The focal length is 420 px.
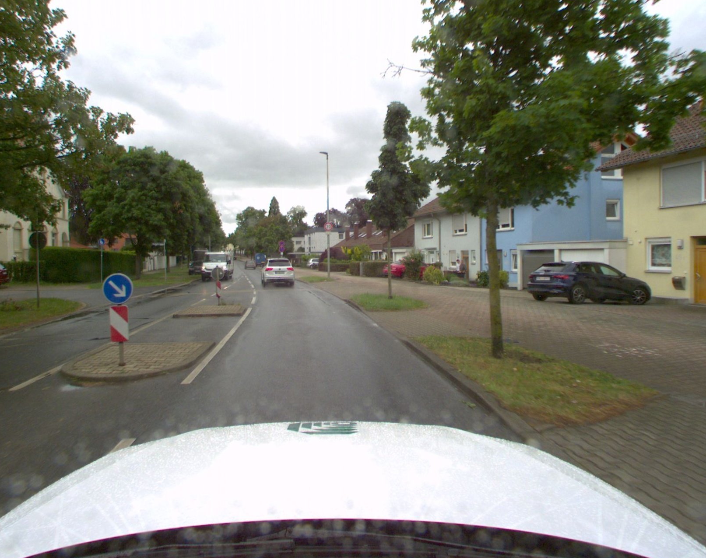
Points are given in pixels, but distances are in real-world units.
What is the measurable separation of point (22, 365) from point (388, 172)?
11784 mm

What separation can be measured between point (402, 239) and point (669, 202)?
100 ft

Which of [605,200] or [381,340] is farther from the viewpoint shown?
[605,200]

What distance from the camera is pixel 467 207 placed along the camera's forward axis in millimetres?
7571

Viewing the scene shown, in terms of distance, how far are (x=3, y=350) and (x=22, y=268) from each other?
22461 millimetres

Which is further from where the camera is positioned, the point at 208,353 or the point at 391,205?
the point at 391,205

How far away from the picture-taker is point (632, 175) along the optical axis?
59.8ft

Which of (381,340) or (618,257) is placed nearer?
(381,340)

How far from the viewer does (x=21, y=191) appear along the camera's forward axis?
11.7m

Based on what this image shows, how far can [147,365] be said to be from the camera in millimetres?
5857

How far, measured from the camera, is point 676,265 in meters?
16.8

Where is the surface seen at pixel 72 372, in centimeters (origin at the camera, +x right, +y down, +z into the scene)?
(-388, 126, 556)

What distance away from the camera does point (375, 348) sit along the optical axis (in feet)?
25.2

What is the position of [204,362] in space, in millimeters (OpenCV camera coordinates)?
(-2344, 1271, 6482)

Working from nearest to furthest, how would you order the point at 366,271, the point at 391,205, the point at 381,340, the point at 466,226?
the point at 381,340, the point at 391,205, the point at 466,226, the point at 366,271

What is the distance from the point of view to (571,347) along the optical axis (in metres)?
8.26

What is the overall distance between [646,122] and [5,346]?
11684 mm

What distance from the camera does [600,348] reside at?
8.11 metres

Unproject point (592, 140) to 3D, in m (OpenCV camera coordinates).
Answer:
(3.48, -2.04, 6.53)

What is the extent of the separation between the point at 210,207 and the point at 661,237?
38.4 meters

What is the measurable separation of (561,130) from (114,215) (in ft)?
97.3

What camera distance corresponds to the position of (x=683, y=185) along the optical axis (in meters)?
16.5

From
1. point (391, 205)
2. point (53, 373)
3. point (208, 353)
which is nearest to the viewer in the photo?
point (53, 373)
